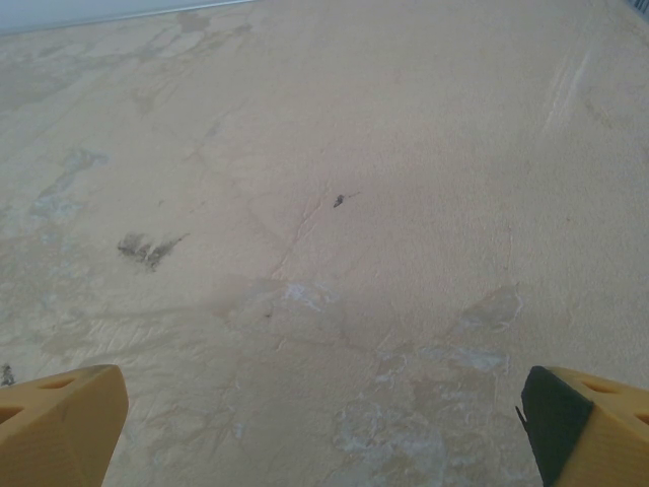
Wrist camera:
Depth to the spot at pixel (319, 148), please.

It's roughly 0.229 meters from the lens.

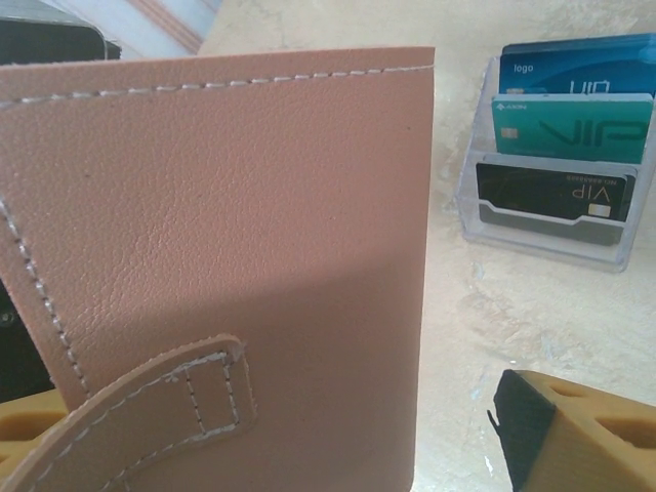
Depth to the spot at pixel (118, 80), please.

It's roughly 0.050 meters from the lens.

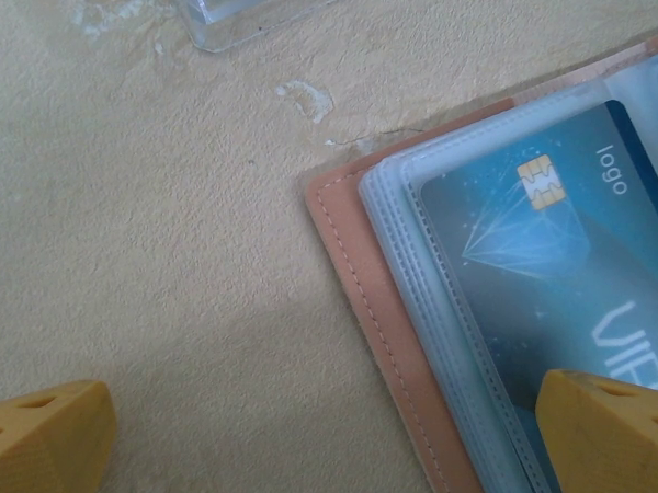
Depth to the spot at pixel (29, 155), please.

It's roughly 0.103 meters from the lens.

